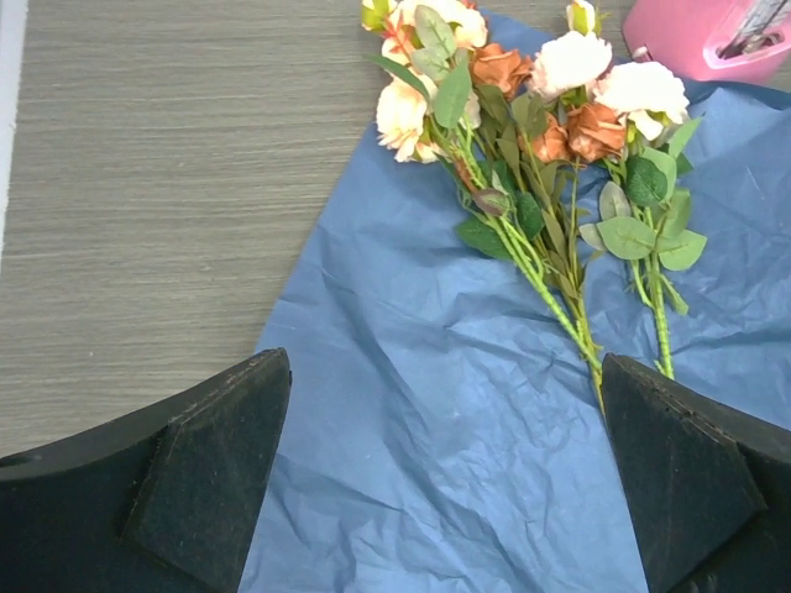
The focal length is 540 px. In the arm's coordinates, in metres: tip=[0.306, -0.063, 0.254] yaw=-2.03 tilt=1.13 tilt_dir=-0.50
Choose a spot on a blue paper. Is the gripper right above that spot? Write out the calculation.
Blue paper: at (444, 491)
Spot straight below the gripper: (422, 409)
Offset right in the image ≈ 0.015 m
Offset up in the image ≈ -0.055 m
Image right, in the arm's axes = (cos(yaw), sin(yaw)) = (cos(-2.03), sin(-2.03)) = (-0.443, -0.896)
Image up, in the arm's axes = (-sin(yaw), cos(yaw)) = (0.896, -0.443)
Move = offset right · image right + offset up · image up = 0.015 · (-0.443, -0.896) + (-0.055) · (0.896, -0.443) = (-0.056, 0.011) m
Goal = tip + move = (0.306, -0.063) + (-0.056, 0.011) = (0.250, -0.052) m
Length of the move = √((-0.056)² + 0.011²) = 0.057 m
Lined up (within 0.02 m)? 0.057 ≥ 0.02, so no
